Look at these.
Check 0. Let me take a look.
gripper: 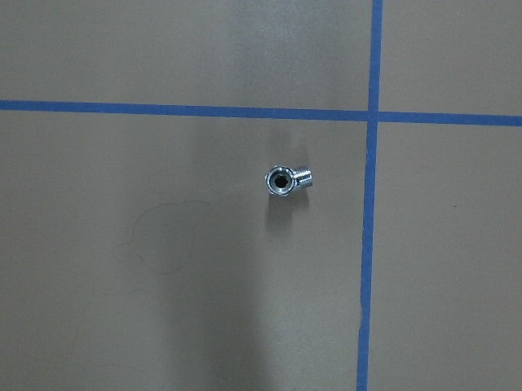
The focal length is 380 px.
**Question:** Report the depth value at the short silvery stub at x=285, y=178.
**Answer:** 0.326 meters.

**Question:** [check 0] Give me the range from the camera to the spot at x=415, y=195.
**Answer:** Looks like 0.363 meters.

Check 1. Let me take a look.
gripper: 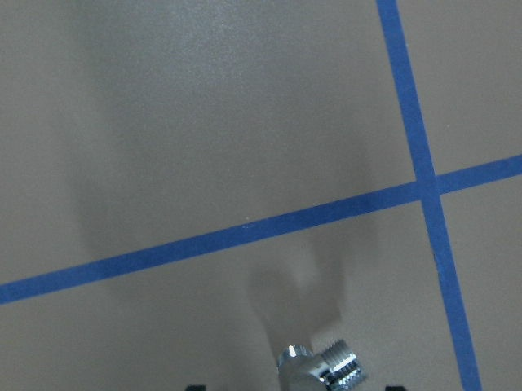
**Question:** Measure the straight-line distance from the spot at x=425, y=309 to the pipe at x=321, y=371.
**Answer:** Roughly 0.072 meters.

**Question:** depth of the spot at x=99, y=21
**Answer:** The camera is 0.185 meters from the spot at x=99, y=21.

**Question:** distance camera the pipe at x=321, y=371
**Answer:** Maybe 0.159 meters.

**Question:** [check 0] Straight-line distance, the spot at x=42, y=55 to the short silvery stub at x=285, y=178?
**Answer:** Around 0.280 meters.

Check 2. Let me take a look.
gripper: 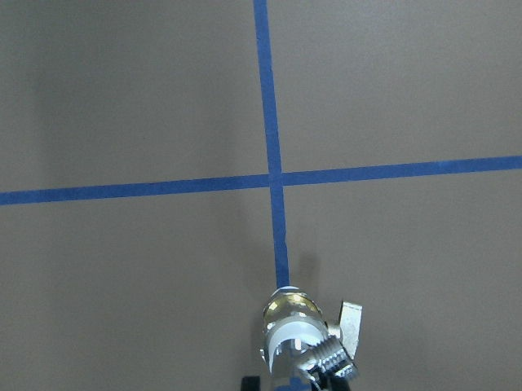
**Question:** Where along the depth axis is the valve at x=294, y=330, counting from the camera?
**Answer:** I'd say 0.203 meters.

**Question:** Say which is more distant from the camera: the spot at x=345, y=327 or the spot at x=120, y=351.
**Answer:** It's the spot at x=120, y=351.

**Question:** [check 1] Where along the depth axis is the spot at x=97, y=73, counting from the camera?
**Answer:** About 0.186 meters from the camera.

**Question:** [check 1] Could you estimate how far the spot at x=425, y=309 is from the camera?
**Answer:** I'd say 0.196 meters.

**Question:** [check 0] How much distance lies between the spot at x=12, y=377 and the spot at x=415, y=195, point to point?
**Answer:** Just about 0.440 meters.

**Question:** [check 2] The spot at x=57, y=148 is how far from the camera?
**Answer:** I'd estimate 0.292 meters.

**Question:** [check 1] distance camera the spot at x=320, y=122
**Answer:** I'd estimate 0.190 meters.

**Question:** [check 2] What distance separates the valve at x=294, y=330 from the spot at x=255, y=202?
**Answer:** The distance is about 0.111 meters.

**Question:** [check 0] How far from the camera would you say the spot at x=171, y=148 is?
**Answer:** The spot at x=171, y=148 sits about 0.373 meters away.

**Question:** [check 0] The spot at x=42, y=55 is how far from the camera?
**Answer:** That's 0.380 meters.

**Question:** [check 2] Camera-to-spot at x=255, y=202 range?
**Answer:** 0.288 meters, roughly.

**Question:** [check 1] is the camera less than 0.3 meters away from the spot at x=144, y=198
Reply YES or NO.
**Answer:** YES.

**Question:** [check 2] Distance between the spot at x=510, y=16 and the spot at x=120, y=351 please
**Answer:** It's about 0.391 meters.

